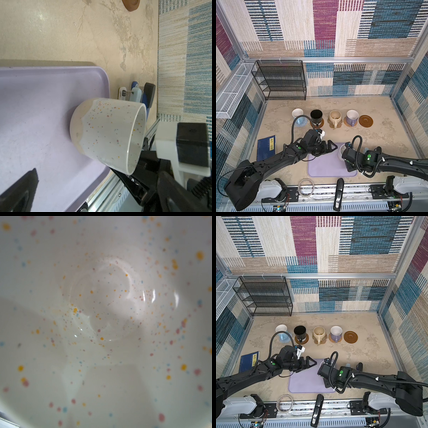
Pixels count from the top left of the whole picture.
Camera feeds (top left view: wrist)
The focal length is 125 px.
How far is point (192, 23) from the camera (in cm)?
49.6
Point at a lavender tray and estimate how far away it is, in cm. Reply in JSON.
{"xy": [3, 115], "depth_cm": 13.4}
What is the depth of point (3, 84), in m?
0.131
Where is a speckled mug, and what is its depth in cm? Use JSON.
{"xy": [105, 135], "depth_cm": 15.4}
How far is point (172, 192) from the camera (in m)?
0.077
